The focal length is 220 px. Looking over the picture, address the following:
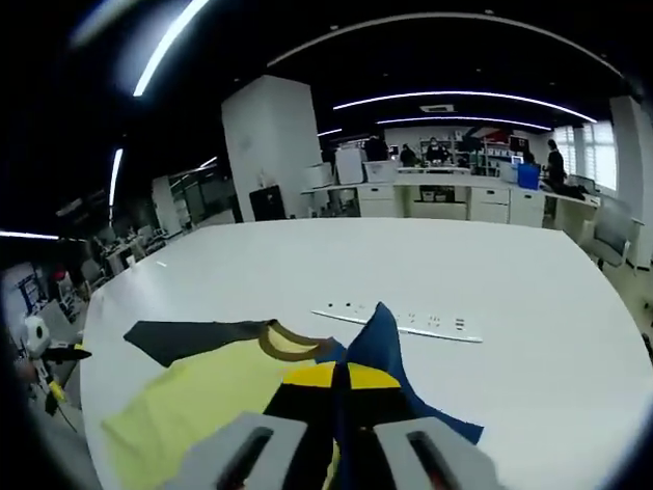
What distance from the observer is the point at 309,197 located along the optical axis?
2804 millimetres

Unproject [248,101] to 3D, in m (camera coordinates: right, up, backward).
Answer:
(-1.066, 1.964, -2.370)

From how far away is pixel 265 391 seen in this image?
226mm

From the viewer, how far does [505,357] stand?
18.9 cm

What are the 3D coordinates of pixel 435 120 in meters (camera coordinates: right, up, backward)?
(3.096, 3.692, -5.071)

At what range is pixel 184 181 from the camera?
485.4 cm

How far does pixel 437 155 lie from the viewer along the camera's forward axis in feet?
15.323

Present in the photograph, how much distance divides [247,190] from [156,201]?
369.5 cm

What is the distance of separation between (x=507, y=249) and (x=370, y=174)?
185.0 cm

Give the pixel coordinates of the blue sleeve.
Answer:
(382, 343)

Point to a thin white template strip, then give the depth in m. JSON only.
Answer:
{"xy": [403, 322], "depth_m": 0.315}

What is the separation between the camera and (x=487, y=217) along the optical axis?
163.9cm

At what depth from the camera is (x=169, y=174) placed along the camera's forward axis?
4.577 metres

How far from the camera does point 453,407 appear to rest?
0.159 meters

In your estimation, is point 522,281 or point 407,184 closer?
point 522,281

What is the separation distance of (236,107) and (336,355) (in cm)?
335.6

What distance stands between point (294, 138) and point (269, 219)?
116.2 centimetres

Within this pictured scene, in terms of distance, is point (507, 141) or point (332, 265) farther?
point (507, 141)

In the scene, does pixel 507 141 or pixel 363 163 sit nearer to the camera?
pixel 363 163
